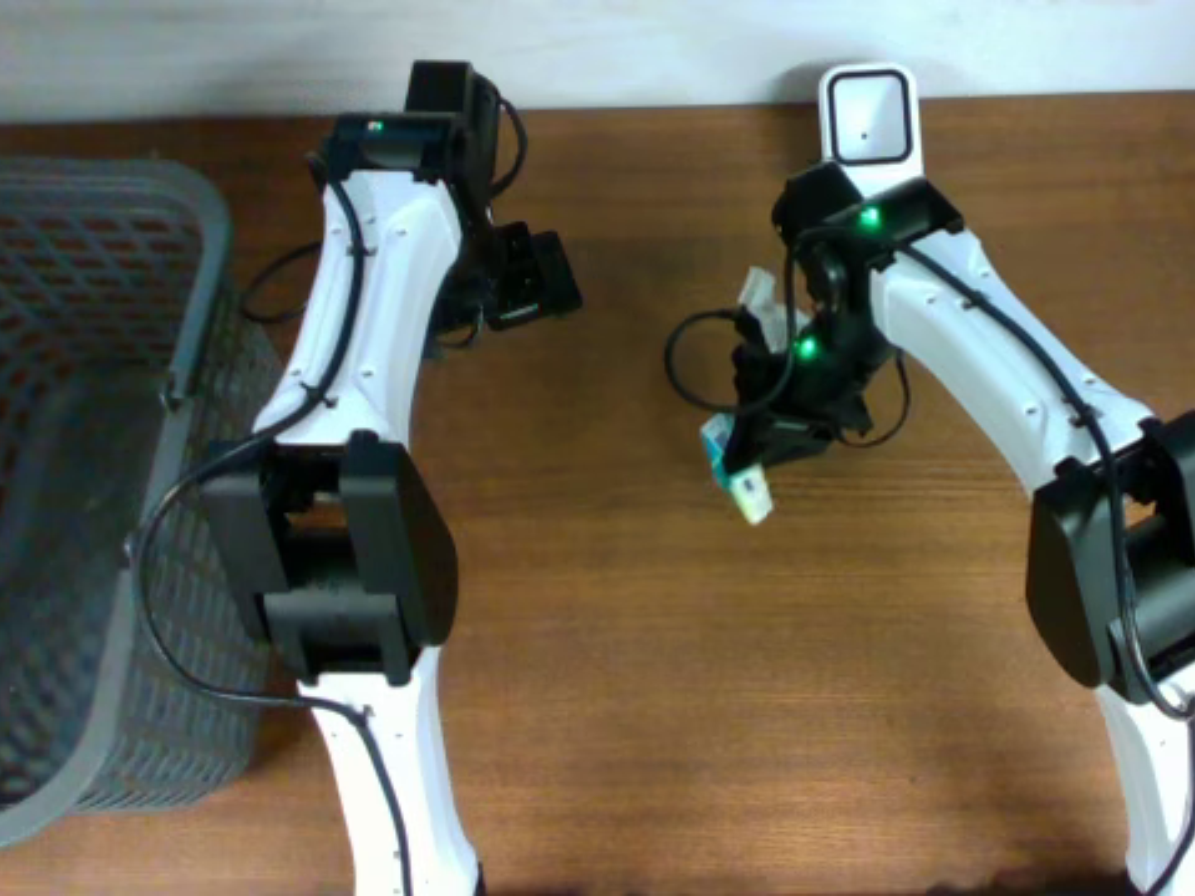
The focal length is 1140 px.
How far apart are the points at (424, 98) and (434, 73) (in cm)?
1.9
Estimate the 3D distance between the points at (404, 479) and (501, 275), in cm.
29.6
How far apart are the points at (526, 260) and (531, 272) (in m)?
0.011
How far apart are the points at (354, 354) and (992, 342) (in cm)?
32.1
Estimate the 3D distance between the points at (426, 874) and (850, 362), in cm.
40.2
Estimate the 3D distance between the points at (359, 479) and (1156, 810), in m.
0.455
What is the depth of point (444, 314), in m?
0.810
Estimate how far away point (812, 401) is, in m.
0.773
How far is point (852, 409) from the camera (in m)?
0.818
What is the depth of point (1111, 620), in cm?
54.2
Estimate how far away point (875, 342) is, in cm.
73.6
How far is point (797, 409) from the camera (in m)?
0.776
